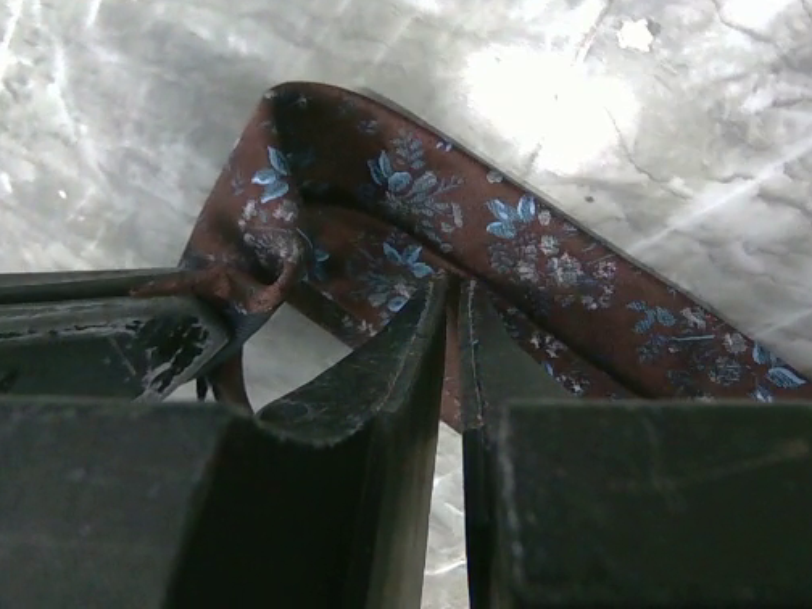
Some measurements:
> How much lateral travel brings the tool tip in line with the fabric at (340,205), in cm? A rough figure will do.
Maybe 3 centimetres to the left.
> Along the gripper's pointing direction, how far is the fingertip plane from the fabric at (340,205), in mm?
20 millimetres from the fingertips.
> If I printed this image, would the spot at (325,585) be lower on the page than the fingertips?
Yes.
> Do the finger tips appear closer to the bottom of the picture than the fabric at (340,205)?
Yes.
